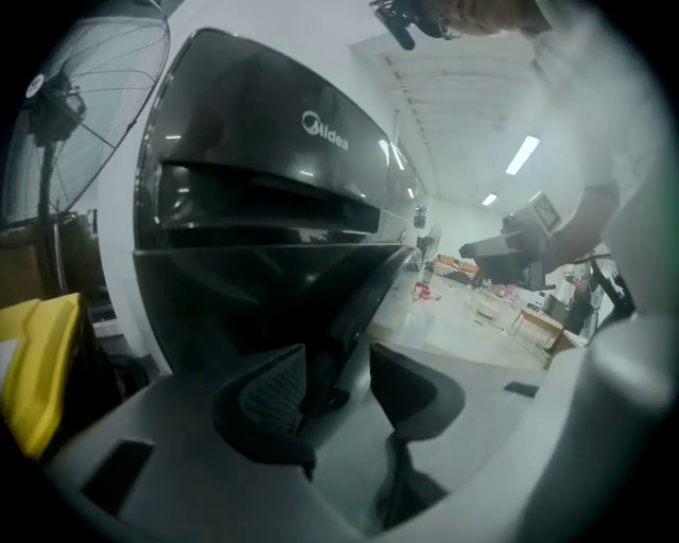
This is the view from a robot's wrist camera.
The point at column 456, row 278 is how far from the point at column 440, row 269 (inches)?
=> 24.7 in.
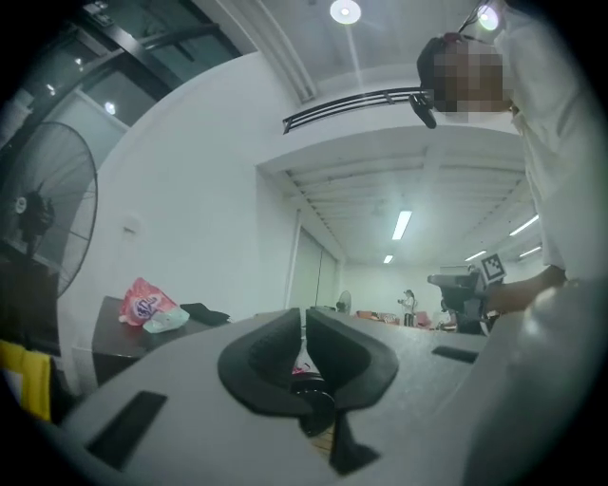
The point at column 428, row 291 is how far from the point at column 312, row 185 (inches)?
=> 233.9 in.
